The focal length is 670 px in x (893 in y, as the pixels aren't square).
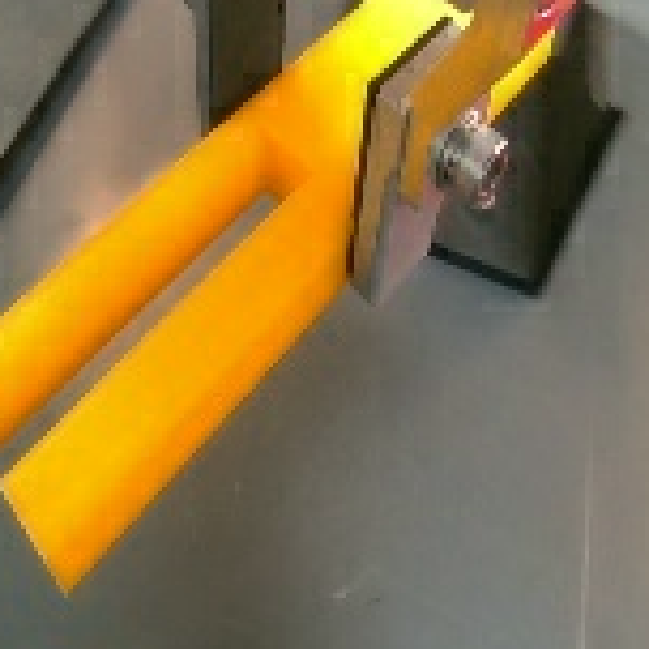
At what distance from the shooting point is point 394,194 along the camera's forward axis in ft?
0.380

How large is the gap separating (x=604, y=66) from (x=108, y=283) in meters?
0.212

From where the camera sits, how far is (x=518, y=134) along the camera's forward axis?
0.318 metres

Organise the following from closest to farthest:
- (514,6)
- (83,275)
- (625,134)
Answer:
1. (514,6)
2. (83,275)
3. (625,134)

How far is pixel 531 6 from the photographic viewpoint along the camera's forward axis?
0.100 meters

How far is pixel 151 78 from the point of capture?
315 mm

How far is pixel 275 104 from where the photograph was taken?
0.146 m

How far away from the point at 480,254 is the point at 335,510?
0.348 ft

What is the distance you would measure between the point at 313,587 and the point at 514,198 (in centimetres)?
15.8

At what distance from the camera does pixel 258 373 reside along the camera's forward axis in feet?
0.407

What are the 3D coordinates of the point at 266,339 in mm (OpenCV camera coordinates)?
(-11, 2, 122)

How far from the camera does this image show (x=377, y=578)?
22.1 centimetres

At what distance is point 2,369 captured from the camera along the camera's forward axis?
115mm

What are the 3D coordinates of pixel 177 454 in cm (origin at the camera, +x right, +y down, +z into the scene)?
(-2.5, 1.7, 11.3)

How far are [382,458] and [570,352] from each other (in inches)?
3.47

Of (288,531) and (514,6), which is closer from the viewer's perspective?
(514,6)

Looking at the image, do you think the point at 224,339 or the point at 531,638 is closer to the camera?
the point at 224,339

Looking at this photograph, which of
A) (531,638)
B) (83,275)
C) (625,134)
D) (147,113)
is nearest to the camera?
(83,275)

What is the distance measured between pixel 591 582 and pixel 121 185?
0.214m

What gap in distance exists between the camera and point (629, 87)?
14.11 inches

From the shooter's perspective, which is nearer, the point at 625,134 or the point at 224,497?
the point at 224,497

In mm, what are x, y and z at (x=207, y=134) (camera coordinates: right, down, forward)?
(-26, -32, 146)
